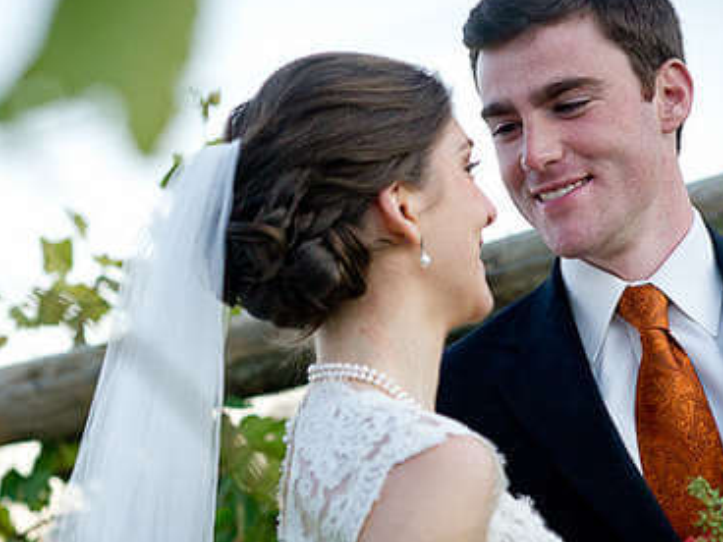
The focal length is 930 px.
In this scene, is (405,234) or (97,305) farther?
(97,305)

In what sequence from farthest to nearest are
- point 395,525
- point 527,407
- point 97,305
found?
point 97,305
point 527,407
point 395,525

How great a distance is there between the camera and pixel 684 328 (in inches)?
99.7

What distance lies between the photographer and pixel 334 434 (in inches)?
71.8

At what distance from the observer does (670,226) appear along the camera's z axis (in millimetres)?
2695

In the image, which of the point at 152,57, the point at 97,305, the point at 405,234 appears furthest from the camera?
the point at 97,305

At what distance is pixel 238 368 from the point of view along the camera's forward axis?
10.7 ft

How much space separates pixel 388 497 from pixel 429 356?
433 millimetres

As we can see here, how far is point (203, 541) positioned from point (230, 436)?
0.94 meters

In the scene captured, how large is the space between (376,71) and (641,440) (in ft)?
3.77

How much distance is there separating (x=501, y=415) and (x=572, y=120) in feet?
2.78

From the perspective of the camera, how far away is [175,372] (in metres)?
2.05

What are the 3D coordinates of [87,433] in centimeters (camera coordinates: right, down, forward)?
(-61, 36, 203)

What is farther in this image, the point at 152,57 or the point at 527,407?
the point at 527,407

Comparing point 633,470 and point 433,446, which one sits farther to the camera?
point 633,470

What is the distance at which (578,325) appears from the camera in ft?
8.65

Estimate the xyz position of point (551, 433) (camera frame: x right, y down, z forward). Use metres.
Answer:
(0.48, 0.41, 2.39)

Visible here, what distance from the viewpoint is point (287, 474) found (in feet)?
6.56

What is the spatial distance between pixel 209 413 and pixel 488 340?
994 millimetres

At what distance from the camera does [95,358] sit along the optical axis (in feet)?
10.7

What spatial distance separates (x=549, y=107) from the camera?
8.80 feet

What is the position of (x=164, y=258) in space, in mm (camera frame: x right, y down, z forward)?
(-425, -28, 1984)

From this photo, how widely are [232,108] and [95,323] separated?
4.56 ft
